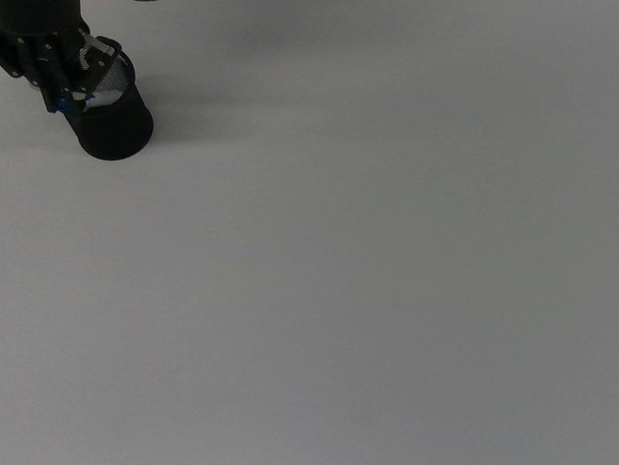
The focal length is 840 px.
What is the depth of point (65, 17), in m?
0.71
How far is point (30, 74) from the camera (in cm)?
78.2
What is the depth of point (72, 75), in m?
0.78
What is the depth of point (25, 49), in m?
0.74
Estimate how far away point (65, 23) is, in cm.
71.3
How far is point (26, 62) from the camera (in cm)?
76.1
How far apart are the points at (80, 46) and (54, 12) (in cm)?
4.9
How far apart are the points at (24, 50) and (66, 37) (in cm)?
4.7
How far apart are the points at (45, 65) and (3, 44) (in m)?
0.04
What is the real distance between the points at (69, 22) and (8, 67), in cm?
10.7
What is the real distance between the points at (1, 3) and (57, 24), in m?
0.04
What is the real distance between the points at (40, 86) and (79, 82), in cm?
4.2
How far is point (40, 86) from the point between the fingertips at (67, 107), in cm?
4.0
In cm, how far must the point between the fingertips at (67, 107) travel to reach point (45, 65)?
5.0
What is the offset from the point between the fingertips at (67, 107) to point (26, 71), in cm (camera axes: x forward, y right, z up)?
-4.4, -2.0, 2.8
